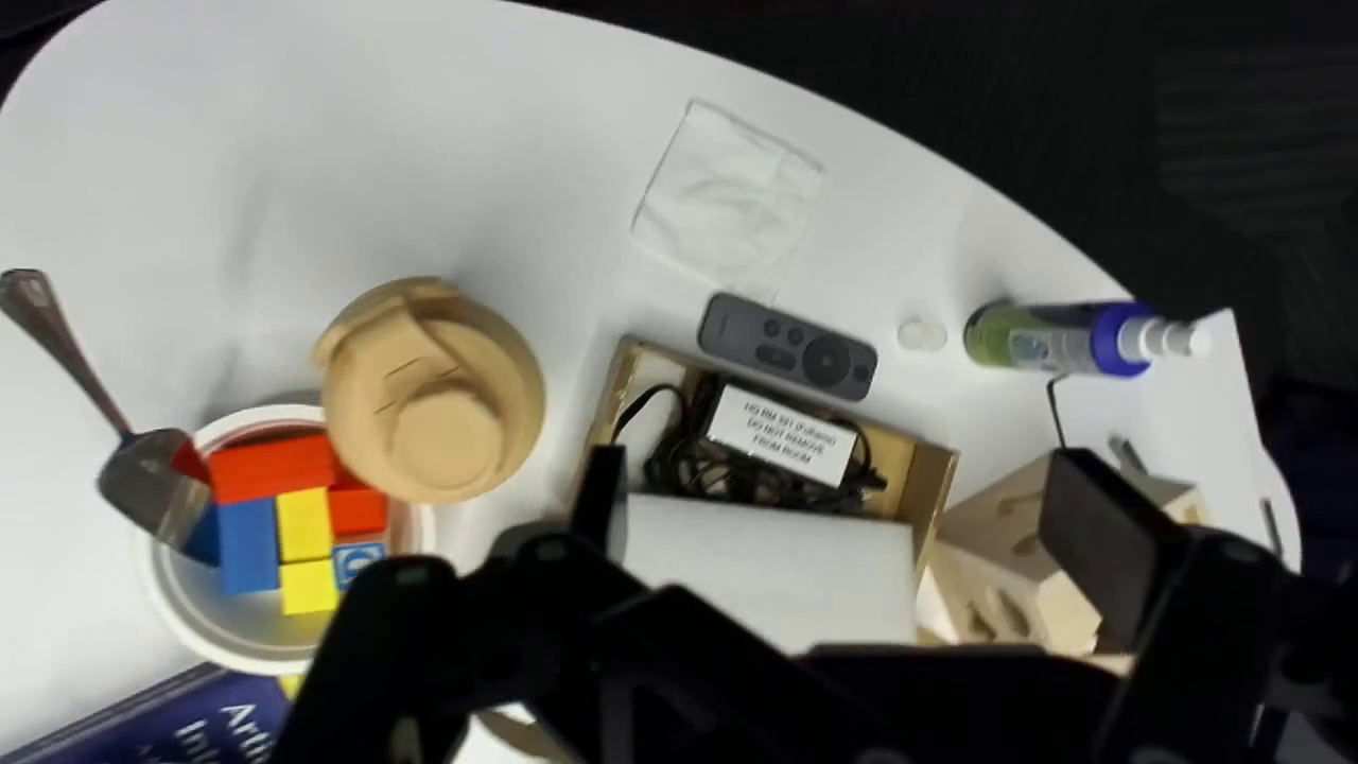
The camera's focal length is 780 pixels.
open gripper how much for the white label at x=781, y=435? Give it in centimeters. 4.0 cm
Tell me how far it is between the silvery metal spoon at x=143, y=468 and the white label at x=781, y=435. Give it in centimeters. 37.0 cm
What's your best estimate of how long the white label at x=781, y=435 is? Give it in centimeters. 10.1 cm
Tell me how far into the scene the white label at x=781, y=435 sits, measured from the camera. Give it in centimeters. 51.9 cm
